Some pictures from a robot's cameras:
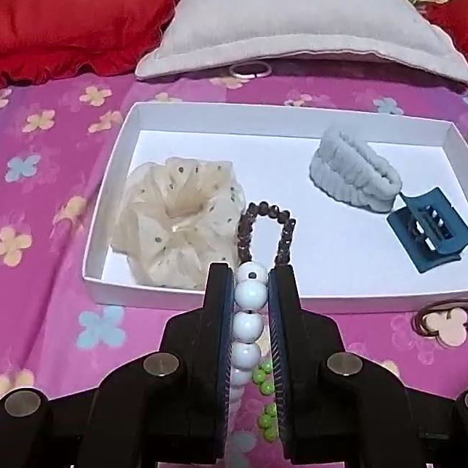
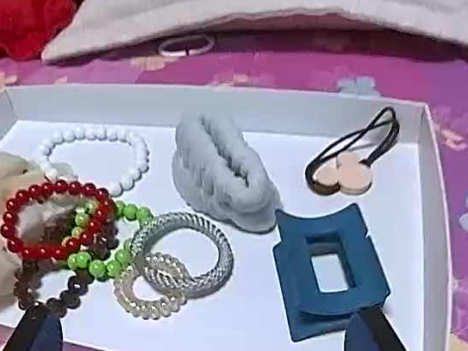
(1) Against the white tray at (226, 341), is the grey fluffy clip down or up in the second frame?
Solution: Up.
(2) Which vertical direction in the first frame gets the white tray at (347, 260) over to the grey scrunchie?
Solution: Up.
